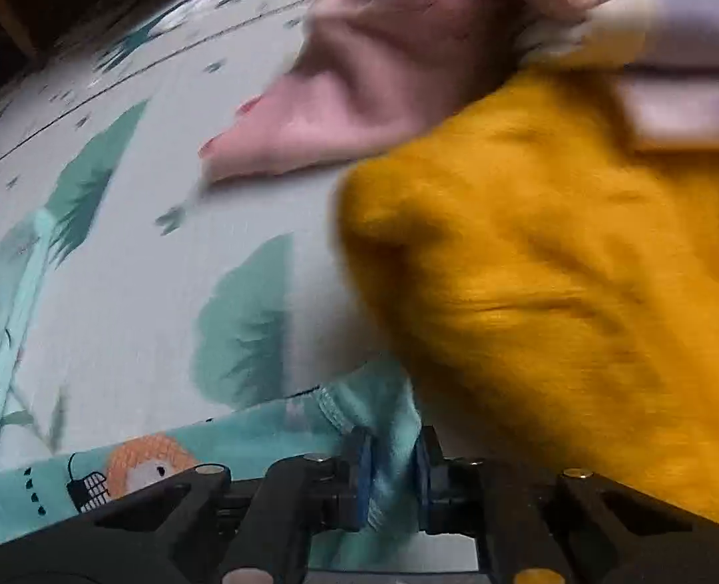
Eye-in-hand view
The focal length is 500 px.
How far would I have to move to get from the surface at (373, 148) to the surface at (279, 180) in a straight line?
0.059 m
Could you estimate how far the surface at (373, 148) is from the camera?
0.258 m
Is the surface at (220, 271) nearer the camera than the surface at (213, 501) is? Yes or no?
no
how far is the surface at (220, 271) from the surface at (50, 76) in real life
0.866 m
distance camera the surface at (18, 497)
0.183 m
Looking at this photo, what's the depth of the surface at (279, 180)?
0.279 m
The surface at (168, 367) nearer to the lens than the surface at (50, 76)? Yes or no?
yes
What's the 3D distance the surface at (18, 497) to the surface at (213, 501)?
0.184 m
